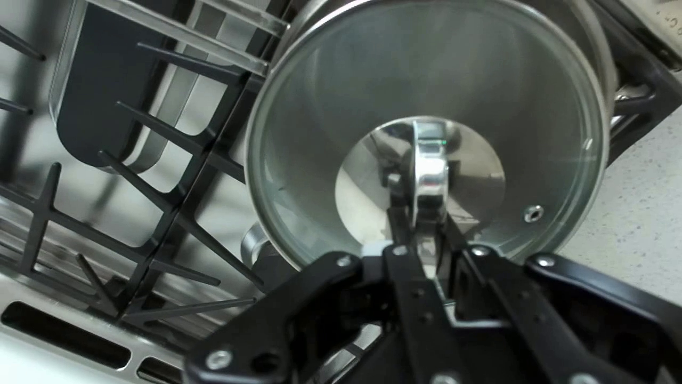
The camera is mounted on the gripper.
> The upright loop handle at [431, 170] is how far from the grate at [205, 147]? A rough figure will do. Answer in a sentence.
A straight line from the grate at [205, 147] to the upright loop handle at [431, 170] would be 9 in long.
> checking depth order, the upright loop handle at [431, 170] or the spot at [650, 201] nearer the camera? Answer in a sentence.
For the upright loop handle at [431, 170] versus the spot at [650, 201], closer to the camera is the upright loop handle at [431, 170].
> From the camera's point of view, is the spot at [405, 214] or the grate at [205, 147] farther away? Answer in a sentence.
As for the grate at [205, 147] and the spot at [405, 214], the farther away is the grate at [205, 147].
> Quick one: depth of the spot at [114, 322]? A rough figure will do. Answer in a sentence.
The distance between the lens and the spot at [114, 322] is 18 in.
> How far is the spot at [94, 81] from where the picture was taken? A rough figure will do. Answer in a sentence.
The spot at [94, 81] appears at a camera distance of 14 in.
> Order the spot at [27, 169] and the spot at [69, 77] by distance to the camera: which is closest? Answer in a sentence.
Of the spot at [27, 169] and the spot at [69, 77], nearest the camera position is the spot at [69, 77].
